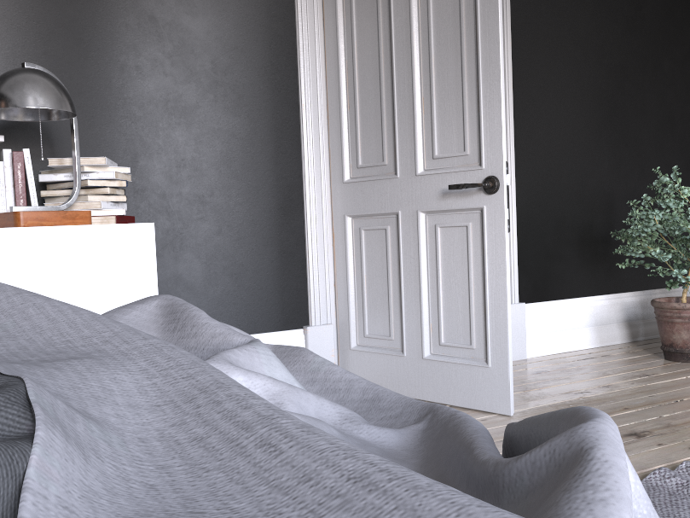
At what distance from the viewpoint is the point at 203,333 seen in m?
1.07

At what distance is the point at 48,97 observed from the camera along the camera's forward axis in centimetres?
263

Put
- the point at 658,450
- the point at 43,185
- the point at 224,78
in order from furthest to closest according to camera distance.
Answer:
the point at 224,78 → the point at 43,185 → the point at 658,450

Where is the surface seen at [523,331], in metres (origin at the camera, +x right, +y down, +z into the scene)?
(1.07, 0.43, 4.52)

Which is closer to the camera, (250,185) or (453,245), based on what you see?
(453,245)

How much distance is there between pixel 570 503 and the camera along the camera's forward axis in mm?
378

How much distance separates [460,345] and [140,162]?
5.50ft

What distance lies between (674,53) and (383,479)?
551cm

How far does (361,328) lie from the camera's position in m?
3.86

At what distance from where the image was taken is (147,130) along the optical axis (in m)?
3.49

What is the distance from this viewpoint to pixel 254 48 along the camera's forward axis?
12.2 feet

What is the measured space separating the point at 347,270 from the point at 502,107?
1191 mm

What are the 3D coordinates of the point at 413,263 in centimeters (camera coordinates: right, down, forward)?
(32, 2, 355)

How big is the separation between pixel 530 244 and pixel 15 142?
115 inches

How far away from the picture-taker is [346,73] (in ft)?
12.5

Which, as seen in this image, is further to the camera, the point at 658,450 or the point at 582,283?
the point at 582,283

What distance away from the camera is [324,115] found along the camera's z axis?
392 centimetres

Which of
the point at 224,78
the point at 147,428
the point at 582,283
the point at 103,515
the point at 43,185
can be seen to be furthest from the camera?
the point at 582,283

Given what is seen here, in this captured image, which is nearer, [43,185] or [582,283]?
[43,185]

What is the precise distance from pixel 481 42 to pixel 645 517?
2847mm

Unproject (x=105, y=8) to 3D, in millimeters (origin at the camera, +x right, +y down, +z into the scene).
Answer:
(-1068, -1113, 3388)

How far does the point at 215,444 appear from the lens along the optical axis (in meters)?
0.52

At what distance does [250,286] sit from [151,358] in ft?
9.86
